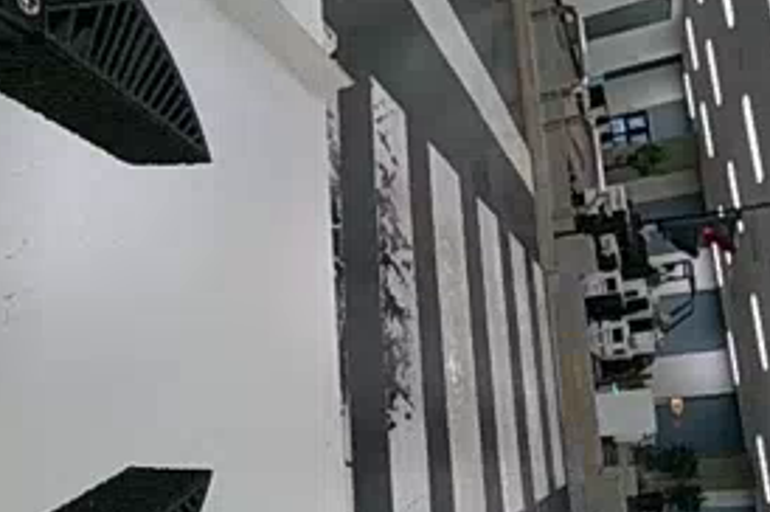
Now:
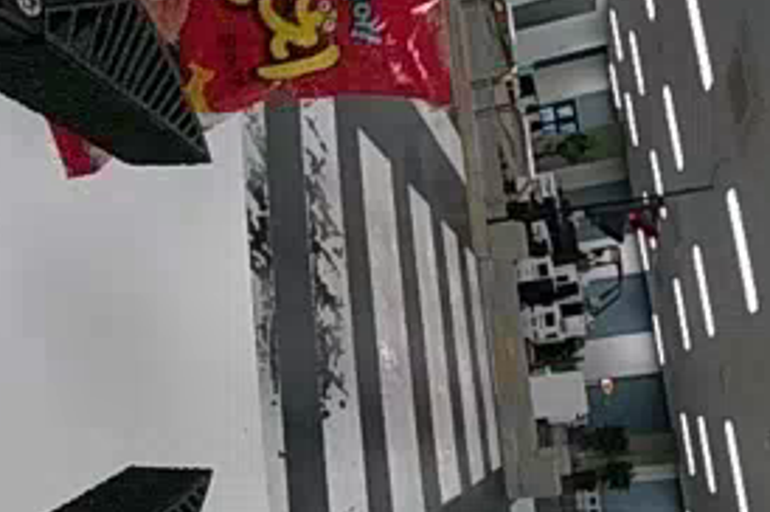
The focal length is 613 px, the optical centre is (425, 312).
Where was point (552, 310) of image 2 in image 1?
[620, 326]
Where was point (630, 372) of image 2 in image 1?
[702, 392]
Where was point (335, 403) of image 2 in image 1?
[401, 415]
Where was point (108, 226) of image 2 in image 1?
[208, 243]
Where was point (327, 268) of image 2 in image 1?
[396, 281]
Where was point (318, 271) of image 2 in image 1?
[388, 283]
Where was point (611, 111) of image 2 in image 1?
[685, 121]
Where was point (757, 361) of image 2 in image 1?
out of view
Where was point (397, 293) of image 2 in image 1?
[464, 306]
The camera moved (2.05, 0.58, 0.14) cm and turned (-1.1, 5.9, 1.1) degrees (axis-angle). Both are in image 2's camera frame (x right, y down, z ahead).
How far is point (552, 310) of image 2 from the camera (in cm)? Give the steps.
Match in image 1: (620, 326)
Lens distortion: small
With the camera's turn undone = (620, 326) rotated by (1.1, -5.9, -1.1) degrees = (553, 311)
Disparity in x = 553 - 552 = 1 px, too small to triangulate
Depth by eye ≈ 920.5 cm
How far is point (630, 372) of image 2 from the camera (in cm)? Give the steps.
Match in image 1: (702, 392)
Lens distortion: small
With the camera's turn undone = (702, 392) rotated by (1.1, -5.9, -1.1) degrees = (630, 373)
Disparity in y = 373 - 372 = 1 px, too small to triangulate
Depth by eye ≈ 1456.9 cm
